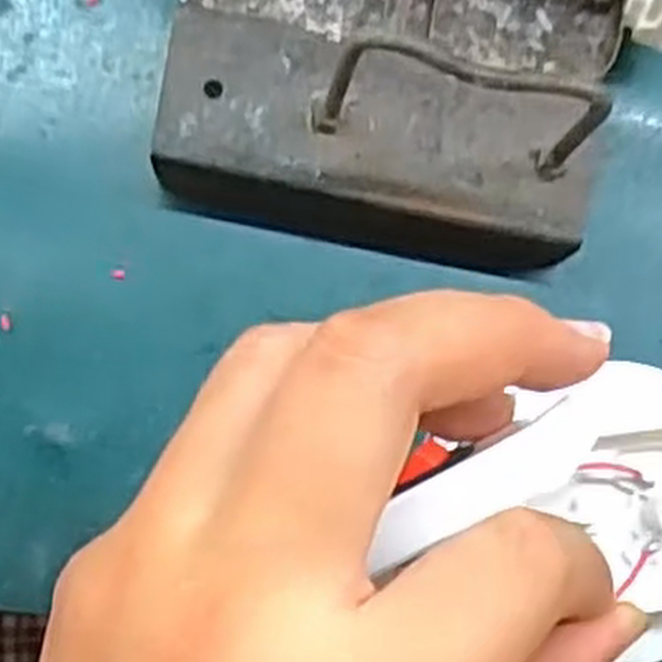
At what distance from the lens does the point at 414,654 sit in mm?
148

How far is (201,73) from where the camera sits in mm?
273

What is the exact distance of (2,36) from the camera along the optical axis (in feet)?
0.962

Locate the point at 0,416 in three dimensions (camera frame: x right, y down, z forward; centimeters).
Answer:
(-8.5, 2.3, 28.2)

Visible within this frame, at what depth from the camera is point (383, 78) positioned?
27.7 cm

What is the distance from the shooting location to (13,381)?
0.930 ft

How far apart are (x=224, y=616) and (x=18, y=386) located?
15.1 cm

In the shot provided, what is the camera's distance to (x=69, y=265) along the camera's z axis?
0.940 feet

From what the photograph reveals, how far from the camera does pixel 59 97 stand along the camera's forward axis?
0.292m

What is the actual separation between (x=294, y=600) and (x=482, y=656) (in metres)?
0.029

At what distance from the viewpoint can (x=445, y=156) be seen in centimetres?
27.5

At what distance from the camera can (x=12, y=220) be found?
0.286 metres

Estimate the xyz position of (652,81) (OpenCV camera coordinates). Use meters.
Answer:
(0.090, -0.068, 0.302)

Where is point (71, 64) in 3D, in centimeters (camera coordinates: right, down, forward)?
(-6.6, -6.7, 29.3)

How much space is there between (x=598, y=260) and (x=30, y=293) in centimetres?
15.3
